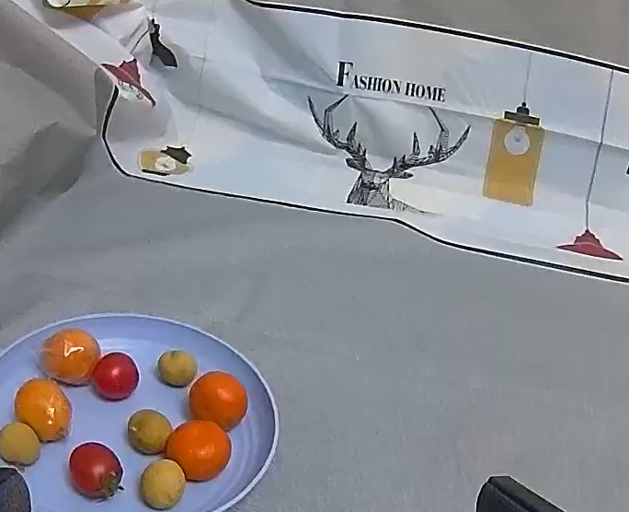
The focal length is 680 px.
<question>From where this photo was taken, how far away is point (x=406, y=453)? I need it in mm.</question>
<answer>439 mm.</answer>
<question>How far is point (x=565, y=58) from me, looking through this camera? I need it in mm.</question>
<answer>710 mm.</answer>
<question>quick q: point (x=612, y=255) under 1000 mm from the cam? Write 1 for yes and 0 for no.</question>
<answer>1</answer>
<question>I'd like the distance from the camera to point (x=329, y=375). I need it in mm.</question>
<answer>497 mm.</answer>
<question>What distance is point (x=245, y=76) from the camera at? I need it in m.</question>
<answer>0.773 m.</answer>
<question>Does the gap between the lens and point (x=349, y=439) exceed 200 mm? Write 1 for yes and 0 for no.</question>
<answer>1</answer>
